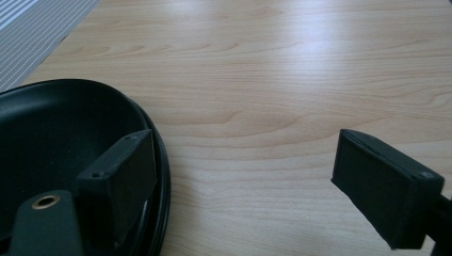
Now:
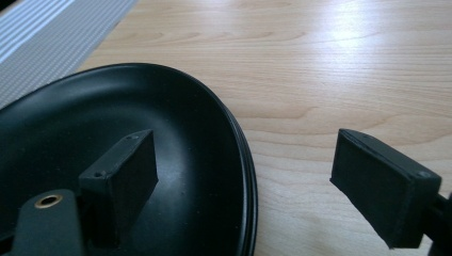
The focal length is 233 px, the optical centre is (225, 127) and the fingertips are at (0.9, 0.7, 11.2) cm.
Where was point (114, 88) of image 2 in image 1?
[49, 103]
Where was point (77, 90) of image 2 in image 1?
[10, 106]
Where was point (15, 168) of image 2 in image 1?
out of view
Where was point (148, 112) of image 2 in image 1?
[80, 125]
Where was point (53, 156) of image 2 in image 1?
out of view
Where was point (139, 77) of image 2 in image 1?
[72, 92]
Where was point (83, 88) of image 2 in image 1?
[17, 104]
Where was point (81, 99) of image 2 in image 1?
[14, 115]
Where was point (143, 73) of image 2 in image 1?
[76, 88]
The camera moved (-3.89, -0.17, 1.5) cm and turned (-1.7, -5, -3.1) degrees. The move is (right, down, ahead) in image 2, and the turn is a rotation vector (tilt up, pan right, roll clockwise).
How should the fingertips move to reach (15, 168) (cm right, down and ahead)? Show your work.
Match in image 1: out of view, so can't triangulate
Depth ≈ 17.3 cm
Right of the camera ≈ -15.8 cm
Down from the camera ≈ 3.0 cm
From the fingertips = (right, down, depth) - fingertips = (-15.8, 3.0, 17.3) - (0.9, 0.7, 11.2) = (-16.7, 2.3, 6.1) cm
Between the fingers? no
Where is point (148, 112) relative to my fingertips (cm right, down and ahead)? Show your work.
Match in image 1: (80, 125)
Lens distortion: small
With the camera's turn undone = (80, 125) rotated by (1.7, 5, 3.1) degrees = (107, 111)
Disparity in x = 107 - 148 = -41 px
Pixels from centre = 107 - 225 = -118 px
Depth = (focal length · move right - pixels from centre · move ahead) / disparity = (233 · (-3.89) - (-118) · 1.5) / (-41) = (-906.37 - (-177)) / (-41) = -729.37 / (-41) = 17.8 cm
Right of the camera = (x - centre x) · depth / focal length = (148 - 225) · 17.8 / 233 = -5.9 cm
Down from the camera = (y - centre y) · depth / focal length = (112 - 127) · 17.8 / 233 = -1.1 cm
From the fingertips = (right, down, depth) - fingertips = (-5.9, -1.1, 17.8) - (0.9, 0.7, 11.2) = (-6.8, -1.8, 6.6) cm
Between the fingers? no
